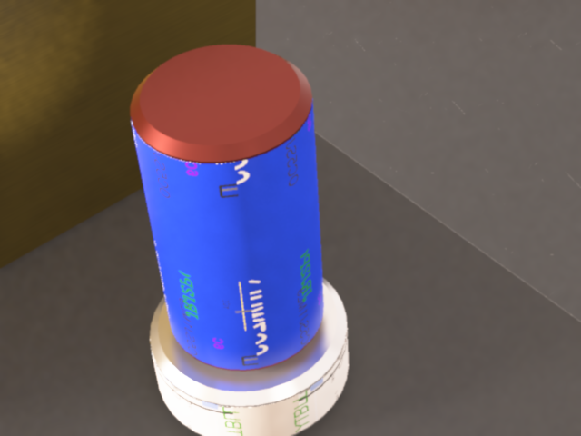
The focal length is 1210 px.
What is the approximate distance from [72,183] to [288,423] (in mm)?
171

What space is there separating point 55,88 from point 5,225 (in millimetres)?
77

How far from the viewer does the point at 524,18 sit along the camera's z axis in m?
2.296

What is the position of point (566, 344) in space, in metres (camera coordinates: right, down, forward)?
(0.124, 0.057, 0.542)

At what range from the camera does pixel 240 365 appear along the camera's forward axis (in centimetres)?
48.9

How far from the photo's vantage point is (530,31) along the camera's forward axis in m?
2.266

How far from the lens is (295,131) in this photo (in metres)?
0.421

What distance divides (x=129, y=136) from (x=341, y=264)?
12.3cm

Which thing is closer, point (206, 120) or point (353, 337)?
point (206, 120)

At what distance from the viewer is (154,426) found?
522mm

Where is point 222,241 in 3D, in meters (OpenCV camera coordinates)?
(-0.025, 0.008, 0.439)

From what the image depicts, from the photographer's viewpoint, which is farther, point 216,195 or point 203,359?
point 203,359

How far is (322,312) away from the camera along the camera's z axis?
1.665 feet

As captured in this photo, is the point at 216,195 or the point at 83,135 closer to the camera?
the point at 216,195

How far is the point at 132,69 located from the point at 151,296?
108 millimetres

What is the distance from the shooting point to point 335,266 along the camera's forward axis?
585 mm

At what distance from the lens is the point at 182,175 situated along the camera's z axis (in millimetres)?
420

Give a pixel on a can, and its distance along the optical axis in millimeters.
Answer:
(232,203), 426 millimeters
